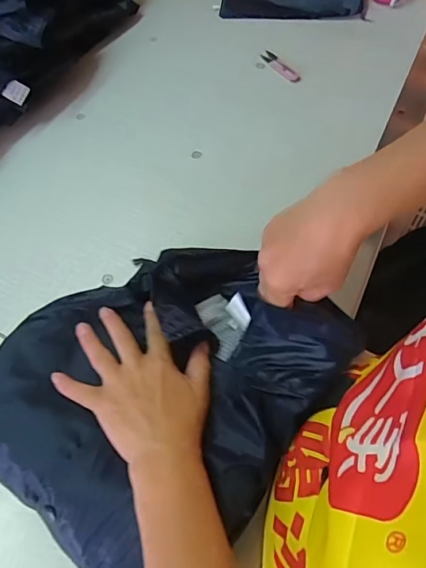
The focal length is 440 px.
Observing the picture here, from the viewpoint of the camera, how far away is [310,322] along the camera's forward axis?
1.305 ft

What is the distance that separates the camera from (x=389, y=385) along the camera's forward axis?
279mm

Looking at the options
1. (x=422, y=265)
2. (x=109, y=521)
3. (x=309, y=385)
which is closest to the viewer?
(x=109, y=521)

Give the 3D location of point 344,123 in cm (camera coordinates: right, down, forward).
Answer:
(21.8, -27.2, 73.0)

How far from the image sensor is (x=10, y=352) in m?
0.408

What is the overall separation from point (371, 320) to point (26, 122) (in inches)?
36.57

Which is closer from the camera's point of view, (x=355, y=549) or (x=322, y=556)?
(x=355, y=549)

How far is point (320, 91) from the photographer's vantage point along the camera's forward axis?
730mm

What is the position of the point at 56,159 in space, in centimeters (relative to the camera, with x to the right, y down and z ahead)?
(-24.9, -20.1, 67.6)

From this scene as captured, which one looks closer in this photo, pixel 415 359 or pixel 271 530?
pixel 415 359

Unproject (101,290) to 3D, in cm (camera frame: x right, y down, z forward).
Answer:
(-11.4, 0.4, 44.9)

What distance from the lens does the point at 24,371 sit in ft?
1.323

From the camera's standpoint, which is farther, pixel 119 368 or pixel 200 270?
pixel 200 270

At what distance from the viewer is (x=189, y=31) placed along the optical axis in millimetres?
818

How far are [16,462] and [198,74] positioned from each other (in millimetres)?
665

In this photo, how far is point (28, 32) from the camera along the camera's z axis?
2.019ft

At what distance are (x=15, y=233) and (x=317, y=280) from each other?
0.444 m

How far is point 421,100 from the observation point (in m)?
0.711

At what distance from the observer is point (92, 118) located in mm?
709

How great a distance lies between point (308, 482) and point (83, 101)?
2.147 feet

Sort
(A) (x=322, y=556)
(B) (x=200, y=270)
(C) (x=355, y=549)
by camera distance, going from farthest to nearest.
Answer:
1. (B) (x=200, y=270)
2. (A) (x=322, y=556)
3. (C) (x=355, y=549)

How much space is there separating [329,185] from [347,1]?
0.681 metres

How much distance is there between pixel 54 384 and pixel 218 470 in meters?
0.160
